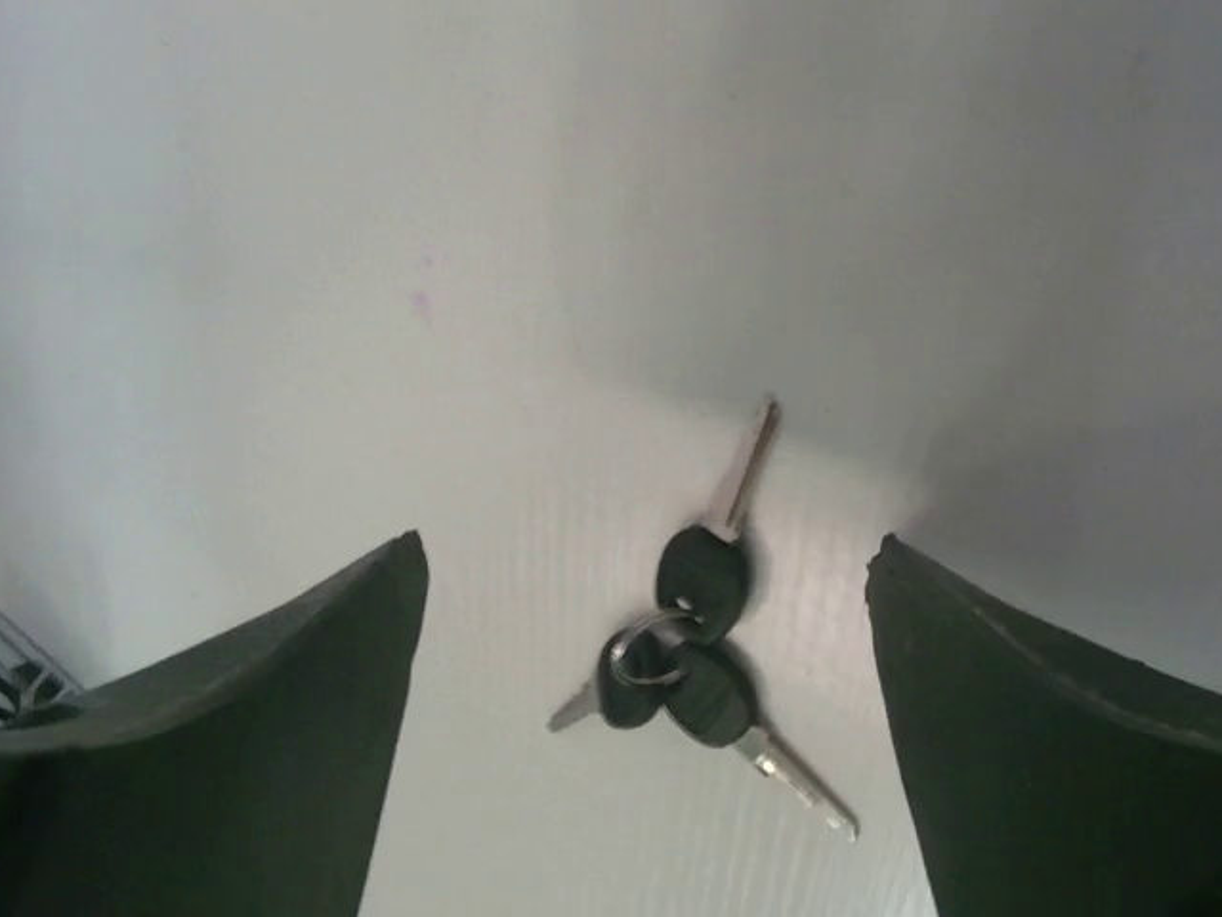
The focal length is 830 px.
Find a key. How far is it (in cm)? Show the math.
Pixel: (713, 705)
Endpoints: (666, 652), (853, 839)
Apparent size = sqrt((853 - 666)^2 + (839 - 652)^2) = 264 px
Physical size: about 5.5 cm
Distance from the camera = focal length * physical size / apparent size = 830 * 5.5 / 264 = 17.3 cm
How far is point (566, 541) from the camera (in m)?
0.205
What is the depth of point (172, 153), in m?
0.280
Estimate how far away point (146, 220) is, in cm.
30.3
